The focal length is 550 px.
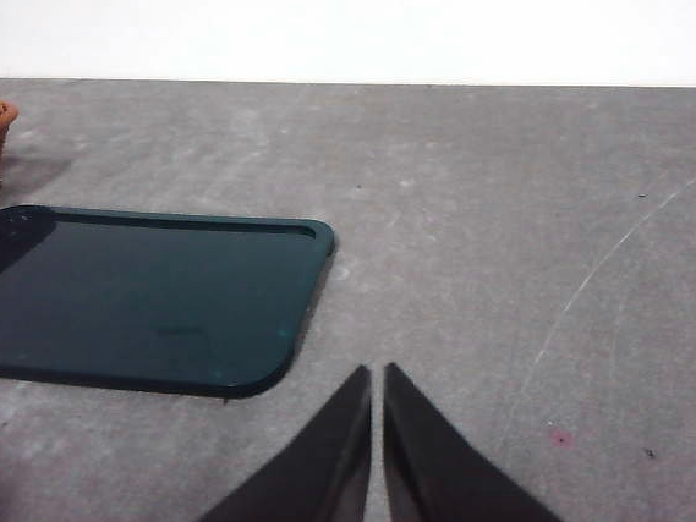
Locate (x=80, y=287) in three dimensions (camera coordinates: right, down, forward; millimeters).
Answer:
(-168, 17, 357)

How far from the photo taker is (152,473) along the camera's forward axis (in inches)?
9.70

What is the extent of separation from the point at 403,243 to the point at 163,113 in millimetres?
380

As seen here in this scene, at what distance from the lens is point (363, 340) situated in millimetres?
308

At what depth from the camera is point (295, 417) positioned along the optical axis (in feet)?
0.874

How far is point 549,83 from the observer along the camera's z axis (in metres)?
0.653

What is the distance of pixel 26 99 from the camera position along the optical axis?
69.4 centimetres

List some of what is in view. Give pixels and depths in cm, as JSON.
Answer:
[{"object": "dark tray", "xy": [132, 295], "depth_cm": 34.8}]

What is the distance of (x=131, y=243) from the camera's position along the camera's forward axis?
398 mm

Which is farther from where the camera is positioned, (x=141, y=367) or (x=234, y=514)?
(x=141, y=367)

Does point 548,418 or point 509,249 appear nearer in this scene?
point 548,418

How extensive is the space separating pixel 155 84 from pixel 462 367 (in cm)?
60.5

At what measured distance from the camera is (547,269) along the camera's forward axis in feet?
1.160

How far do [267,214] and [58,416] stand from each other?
206mm

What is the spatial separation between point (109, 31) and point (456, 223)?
1.811 ft

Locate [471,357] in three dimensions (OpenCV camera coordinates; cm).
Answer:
(6.6, 5.2, 29.2)

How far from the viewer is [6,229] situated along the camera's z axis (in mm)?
422

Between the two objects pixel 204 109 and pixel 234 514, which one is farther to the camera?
pixel 204 109
